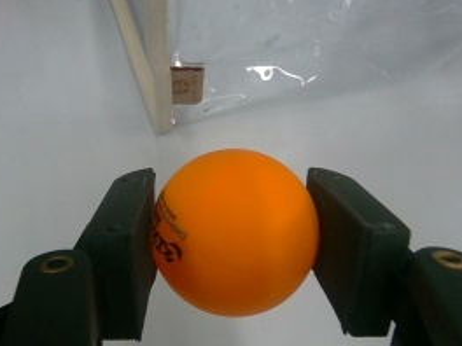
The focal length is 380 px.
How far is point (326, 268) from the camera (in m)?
0.095
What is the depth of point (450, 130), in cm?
23.4
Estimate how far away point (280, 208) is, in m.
0.089
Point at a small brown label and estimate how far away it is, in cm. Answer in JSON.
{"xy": [188, 76], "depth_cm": 19.7}
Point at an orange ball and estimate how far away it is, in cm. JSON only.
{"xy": [233, 238], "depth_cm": 8.6}
